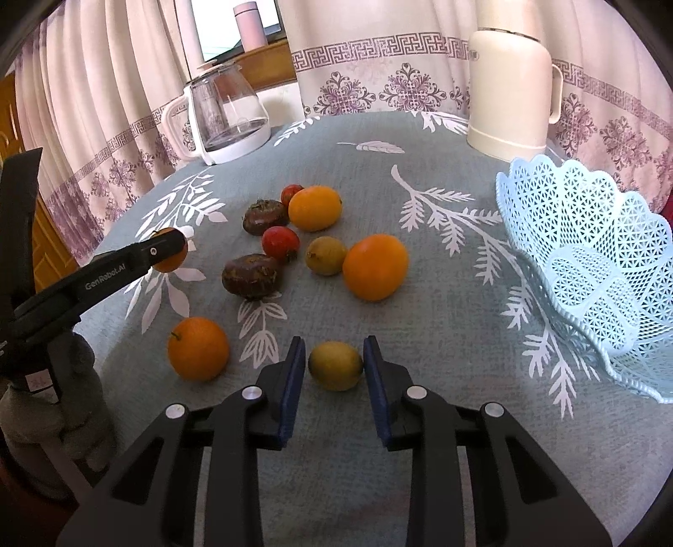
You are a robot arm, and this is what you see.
Which one is deeper in the image, the spot at (336, 212) or the spot at (411, 463)?
the spot at (336, 212)

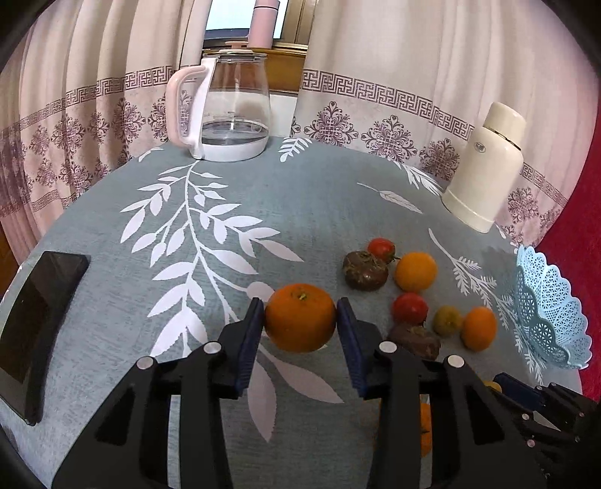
Which one is deeper in the image, the spot at (100, 221) or the spot at (160, 90)?
the spot at (160, 90)

